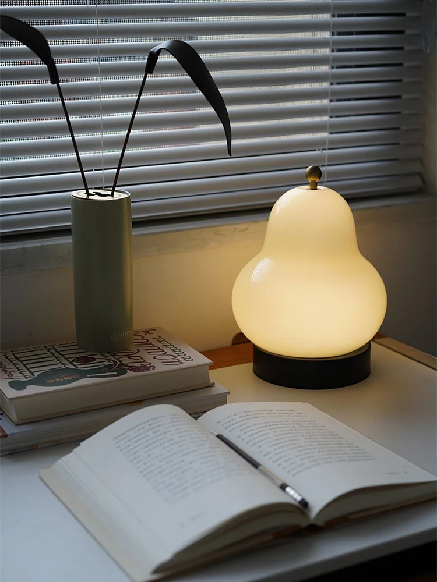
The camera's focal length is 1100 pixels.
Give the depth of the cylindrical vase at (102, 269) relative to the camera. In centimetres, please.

115.2

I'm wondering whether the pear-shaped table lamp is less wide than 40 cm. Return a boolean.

True

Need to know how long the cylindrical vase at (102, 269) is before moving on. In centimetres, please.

17.1

